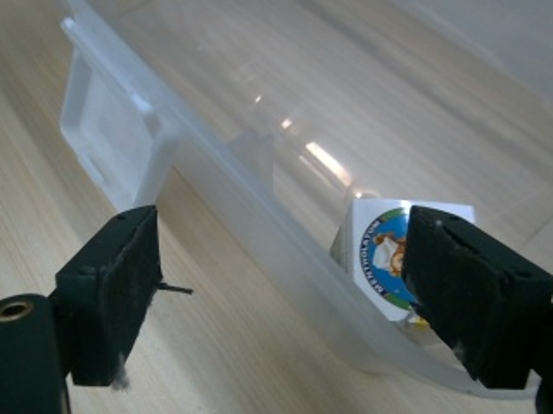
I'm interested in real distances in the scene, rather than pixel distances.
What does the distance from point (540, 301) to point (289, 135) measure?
0.600 ft

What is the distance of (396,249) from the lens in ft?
0.447

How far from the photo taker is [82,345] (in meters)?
0.066

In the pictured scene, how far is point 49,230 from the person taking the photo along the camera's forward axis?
8.23 inches

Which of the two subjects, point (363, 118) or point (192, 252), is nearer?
point (192, 252)

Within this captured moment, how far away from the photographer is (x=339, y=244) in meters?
0.167

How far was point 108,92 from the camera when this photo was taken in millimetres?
141

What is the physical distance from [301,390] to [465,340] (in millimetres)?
117

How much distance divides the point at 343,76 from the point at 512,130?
109mm

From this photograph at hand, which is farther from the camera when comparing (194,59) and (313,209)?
(194,59)

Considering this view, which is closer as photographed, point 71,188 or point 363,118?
point 71,188

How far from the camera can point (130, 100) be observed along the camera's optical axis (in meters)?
0.125

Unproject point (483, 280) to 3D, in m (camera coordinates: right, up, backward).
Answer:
(0.040, -0.014, -0.075)

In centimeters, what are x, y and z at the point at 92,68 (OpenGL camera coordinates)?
(-7.0, 5.3, -13.6)

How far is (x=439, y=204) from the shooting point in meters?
0.141

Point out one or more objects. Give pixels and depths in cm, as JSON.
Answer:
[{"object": "round sticker", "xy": [382, 259], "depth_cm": 13.5}]

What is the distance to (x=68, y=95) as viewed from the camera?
6.27 inches

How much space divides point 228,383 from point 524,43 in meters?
0.293
